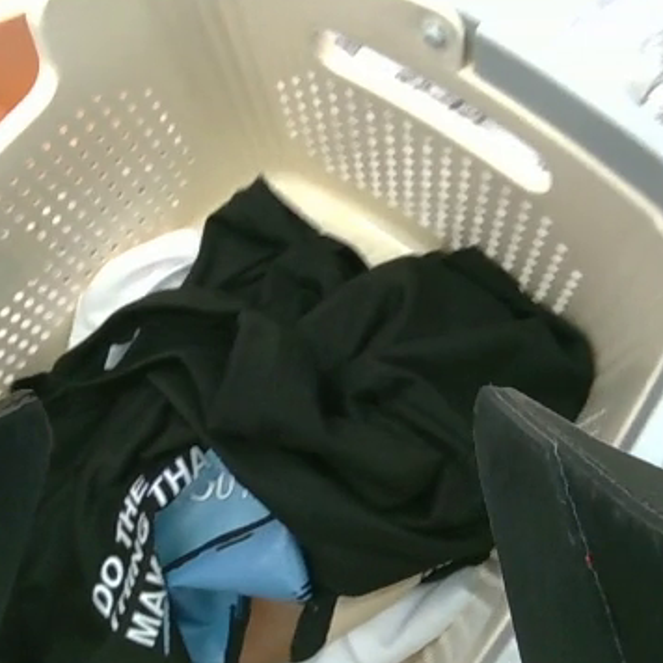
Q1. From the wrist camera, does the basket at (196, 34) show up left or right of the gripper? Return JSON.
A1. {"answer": "left"}

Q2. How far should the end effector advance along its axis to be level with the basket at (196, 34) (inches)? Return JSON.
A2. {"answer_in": 8.7}

